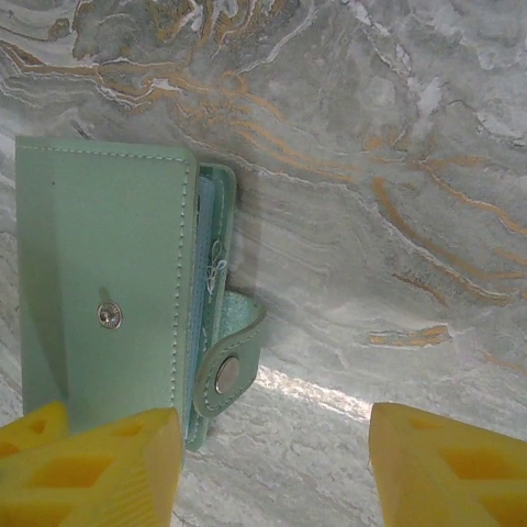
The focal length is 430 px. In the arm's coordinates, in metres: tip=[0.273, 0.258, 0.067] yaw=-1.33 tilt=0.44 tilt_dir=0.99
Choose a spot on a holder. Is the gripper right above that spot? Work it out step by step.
Holder: pixel (105, 298)
Where the gripper would land: (322, 350)
Error right in the picture ~ -0.062 m
Error up in the picture ~ 0.021 m
Picture right, in the arm's axes = (cos(yaw), sin(yaw)) = (cos(-1.33), sin(-1.33)) = (0.238, -0.971)
Picture up, in the arm's axes = (-sin(yaw), cos(yaw)) = (0.971, 0.238)
Move = error right * picture right + error up * picture up = -0.062 * (0.238, -0.971) + 0.021 * (0.971, 0.238) = (0.006, 0.065) m
New position = tip + move = (0.273, 0.258) + (0.006, 0.065) = (0.279, 0.323) m
Length of the move = sqrt(0.006**2 + 0.065**2) = 0.065 m
Lined up (within 0.02 m)? 0.065 >= 0.02, so no
